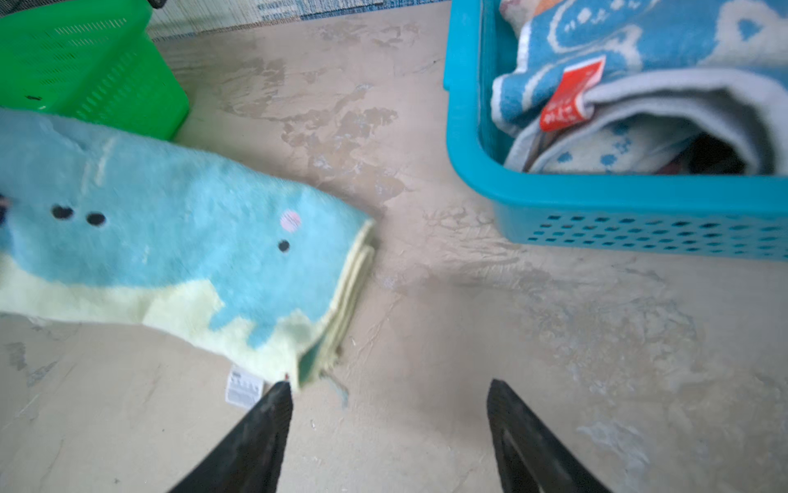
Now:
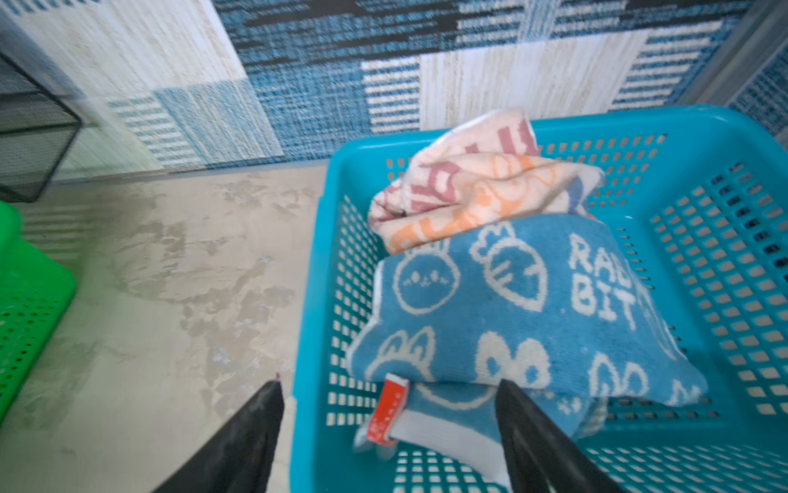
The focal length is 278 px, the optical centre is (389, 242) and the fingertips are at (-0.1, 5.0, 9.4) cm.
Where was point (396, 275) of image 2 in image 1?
[554, 22]
